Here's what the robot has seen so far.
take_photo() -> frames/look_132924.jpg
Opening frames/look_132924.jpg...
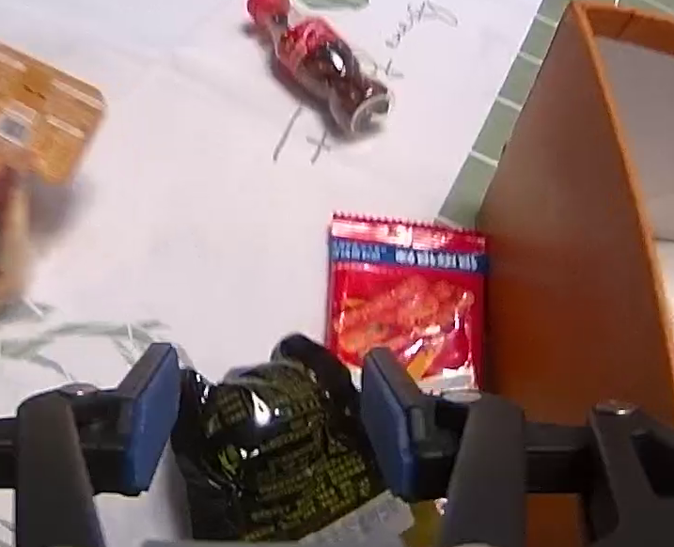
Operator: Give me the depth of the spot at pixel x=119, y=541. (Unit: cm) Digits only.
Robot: 20.9
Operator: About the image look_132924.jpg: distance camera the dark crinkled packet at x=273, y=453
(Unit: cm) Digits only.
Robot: 20.9
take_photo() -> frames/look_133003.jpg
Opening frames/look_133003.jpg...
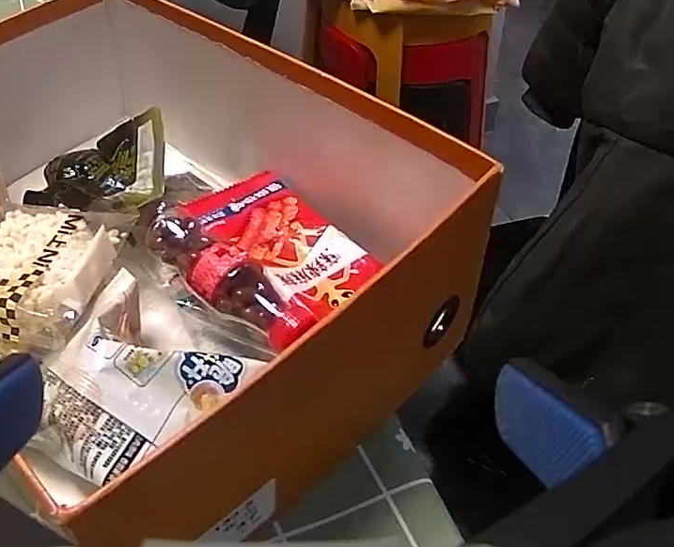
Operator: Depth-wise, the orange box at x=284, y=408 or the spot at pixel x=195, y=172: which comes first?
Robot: orange box at x=284, y=408
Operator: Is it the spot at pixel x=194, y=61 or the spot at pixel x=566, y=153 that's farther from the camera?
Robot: spot at pixel x=566, y=153
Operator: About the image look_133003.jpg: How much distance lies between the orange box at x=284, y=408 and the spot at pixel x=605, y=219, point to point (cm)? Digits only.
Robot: 43.9
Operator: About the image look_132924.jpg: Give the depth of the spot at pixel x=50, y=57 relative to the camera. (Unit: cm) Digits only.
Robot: 32.8
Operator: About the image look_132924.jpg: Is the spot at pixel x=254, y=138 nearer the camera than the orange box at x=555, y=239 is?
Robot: no
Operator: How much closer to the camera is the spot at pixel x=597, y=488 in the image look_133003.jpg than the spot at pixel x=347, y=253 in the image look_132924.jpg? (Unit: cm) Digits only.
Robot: 20.7
